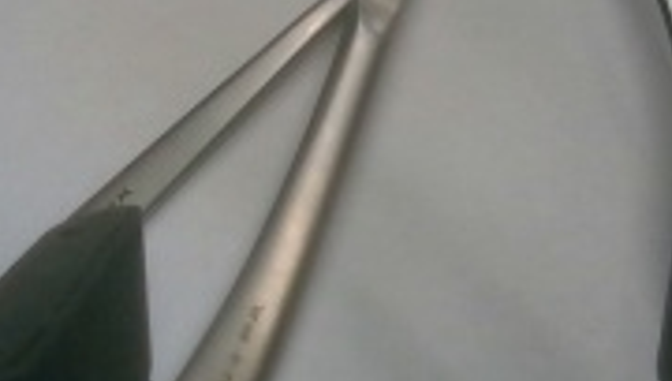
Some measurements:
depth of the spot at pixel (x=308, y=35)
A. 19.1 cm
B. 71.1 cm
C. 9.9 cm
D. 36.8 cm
A
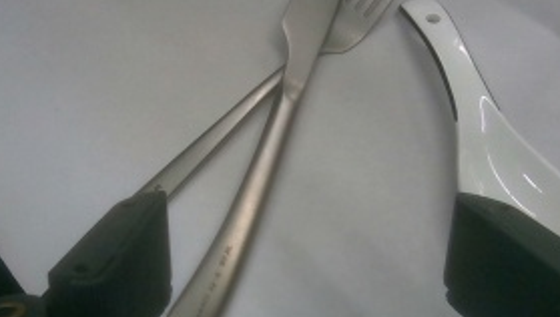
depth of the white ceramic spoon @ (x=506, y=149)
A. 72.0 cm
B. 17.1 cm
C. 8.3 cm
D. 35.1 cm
B
